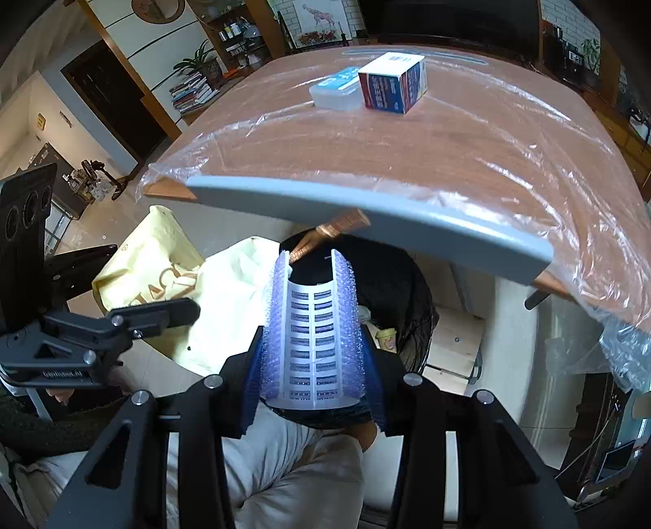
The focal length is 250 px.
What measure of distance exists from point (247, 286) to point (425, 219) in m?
0.107

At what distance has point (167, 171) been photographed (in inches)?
10.18

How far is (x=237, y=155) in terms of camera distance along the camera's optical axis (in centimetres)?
23.7

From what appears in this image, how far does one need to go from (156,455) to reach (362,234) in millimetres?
163

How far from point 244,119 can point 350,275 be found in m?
0.289

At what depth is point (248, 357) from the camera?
3.50 inches

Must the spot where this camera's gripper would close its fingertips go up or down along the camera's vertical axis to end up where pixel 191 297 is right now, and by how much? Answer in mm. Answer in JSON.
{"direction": "up", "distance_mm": 23}

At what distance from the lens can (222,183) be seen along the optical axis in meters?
0.194

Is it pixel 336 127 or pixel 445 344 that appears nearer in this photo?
pixel 336 127

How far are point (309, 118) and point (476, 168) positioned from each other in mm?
177

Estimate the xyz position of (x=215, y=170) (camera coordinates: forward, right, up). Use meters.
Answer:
(0.237, -0.105, 0.111)

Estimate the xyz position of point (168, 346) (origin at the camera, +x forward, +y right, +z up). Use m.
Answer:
(0.128, -0.088, -0.043)

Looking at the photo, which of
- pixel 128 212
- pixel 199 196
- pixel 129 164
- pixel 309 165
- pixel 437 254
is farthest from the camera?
pixel 129 164

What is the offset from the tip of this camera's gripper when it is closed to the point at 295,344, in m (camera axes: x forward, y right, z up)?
(-0.033, -0.008, 0.009)

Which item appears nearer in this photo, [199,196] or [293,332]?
[293,332]

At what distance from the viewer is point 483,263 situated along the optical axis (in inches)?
4.93

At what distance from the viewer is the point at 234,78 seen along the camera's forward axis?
1.529m

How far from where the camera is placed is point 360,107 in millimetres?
219

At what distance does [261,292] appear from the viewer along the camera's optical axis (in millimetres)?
145

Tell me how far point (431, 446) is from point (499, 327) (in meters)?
0.968

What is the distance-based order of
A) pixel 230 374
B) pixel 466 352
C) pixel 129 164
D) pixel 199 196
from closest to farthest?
pixel 230 374
pixel 199 196
pixel 466 352
pixel 129 164

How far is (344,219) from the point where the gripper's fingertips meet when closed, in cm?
7.8

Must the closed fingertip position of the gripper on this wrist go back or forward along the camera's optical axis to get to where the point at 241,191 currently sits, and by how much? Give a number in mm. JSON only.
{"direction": "forward", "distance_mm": 57}

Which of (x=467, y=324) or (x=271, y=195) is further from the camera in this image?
(x=467, y=324)

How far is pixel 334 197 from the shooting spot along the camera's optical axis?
5.83 inches

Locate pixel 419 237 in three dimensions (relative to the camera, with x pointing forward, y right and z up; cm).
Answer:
(13.8, 6.2, 2.2)

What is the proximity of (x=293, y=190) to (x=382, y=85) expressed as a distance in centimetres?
14.4
